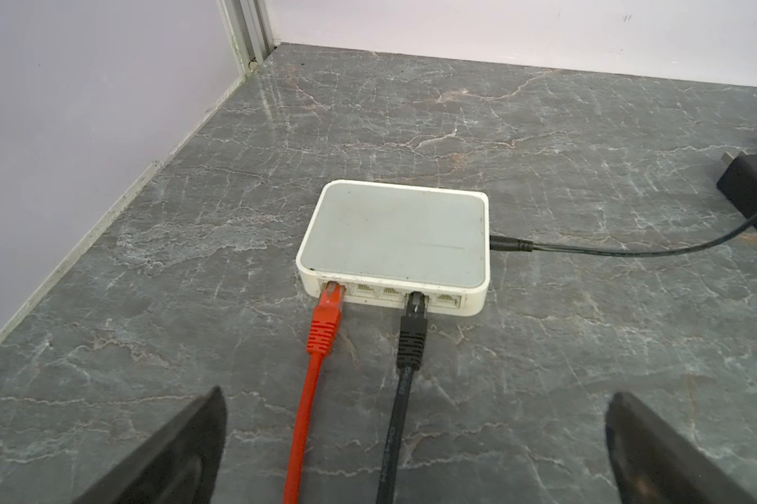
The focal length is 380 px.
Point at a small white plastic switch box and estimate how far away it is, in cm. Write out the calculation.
Position in the image: (392, 241)
Edge pixels: (303, 238), (488, 255)
Apparent size = sqrt((488 - 303)^2 + (255 - 238)^2) = 186 px
Real size ≈ 10.3 cm
Depth = focal length * real size / apparent size = 380 * 10.3 / 186 = 21.0 cm
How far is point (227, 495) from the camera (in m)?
0.156
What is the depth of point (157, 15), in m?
0.334
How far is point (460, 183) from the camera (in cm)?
27.9
